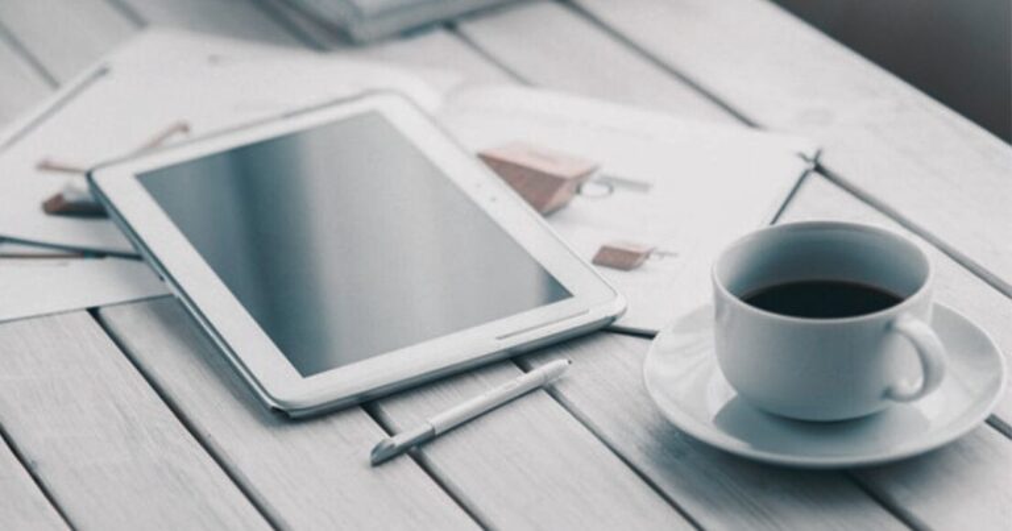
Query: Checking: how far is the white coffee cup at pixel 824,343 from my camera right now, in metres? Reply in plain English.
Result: Maybe 1.13 m.
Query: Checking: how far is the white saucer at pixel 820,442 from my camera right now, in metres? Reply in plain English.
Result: Maybe 1.16 m.
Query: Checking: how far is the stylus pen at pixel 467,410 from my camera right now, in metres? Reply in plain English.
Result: Maybe 1.21 m.
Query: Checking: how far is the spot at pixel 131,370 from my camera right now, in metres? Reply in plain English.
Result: Maybe 1.26 m.
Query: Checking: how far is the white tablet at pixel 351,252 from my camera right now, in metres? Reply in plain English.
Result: Maybe 1.31 m.
